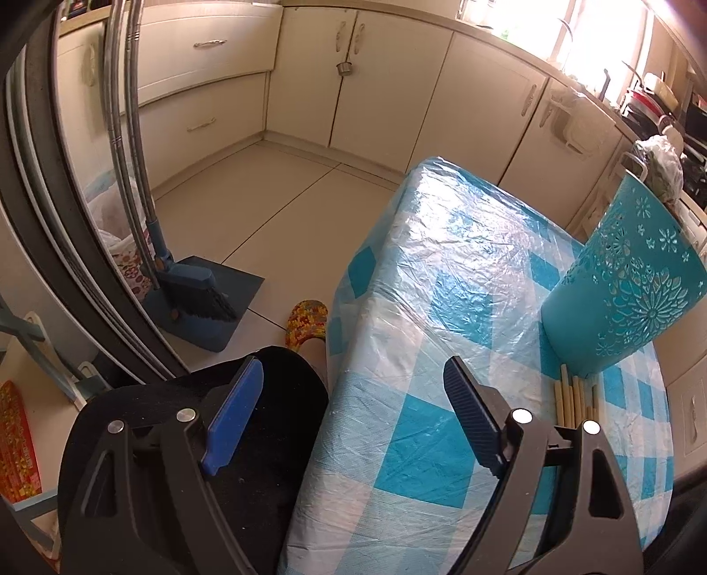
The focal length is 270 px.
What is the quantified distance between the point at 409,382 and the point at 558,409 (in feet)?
0.440

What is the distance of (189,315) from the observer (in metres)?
0.468

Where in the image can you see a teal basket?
(627, 287)

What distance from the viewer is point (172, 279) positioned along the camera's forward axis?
39.3cm

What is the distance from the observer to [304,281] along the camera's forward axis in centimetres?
72.6

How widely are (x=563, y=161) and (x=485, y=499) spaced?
1.106m

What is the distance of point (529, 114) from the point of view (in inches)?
26.02

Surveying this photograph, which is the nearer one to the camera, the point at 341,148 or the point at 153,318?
the point at 153,318

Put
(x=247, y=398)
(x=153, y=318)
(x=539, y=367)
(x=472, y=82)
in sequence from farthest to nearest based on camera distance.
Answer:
(x=472, y=82) → (x=153, y=318) → (x=539, y=367) → (x=247, y=398)

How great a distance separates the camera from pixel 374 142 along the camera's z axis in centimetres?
101.9

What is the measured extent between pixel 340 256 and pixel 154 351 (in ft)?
1.991

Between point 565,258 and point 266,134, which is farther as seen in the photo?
point 266,134

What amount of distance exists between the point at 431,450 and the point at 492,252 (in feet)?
0.664

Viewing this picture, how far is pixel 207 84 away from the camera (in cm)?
66.6

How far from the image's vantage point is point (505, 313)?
0.201 meters

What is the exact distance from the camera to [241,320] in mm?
611

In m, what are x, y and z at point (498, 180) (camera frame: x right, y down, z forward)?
(0.581, -0.424, 0.900)

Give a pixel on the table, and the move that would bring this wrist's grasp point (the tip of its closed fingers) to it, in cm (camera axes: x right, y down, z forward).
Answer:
(446, 265), offset (8.0, -5.3, 8.7)

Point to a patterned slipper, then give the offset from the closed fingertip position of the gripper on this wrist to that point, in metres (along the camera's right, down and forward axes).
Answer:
[307, 320], offset (-0.093, 0.036, 0.438)

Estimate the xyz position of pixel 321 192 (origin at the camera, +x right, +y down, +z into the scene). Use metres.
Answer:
(-0.114, -0.365, 0.996)
